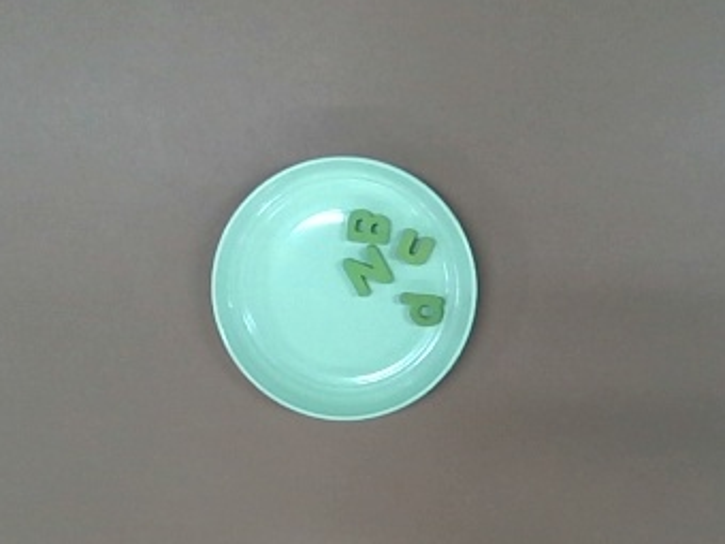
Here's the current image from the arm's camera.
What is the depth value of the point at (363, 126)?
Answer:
633 millimeters
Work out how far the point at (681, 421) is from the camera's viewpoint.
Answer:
644 millimeters
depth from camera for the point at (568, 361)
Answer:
644 millimeters
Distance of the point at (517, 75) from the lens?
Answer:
624 millimeters
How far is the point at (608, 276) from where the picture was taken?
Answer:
636 millimeters
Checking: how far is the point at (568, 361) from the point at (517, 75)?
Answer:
221 millimeters
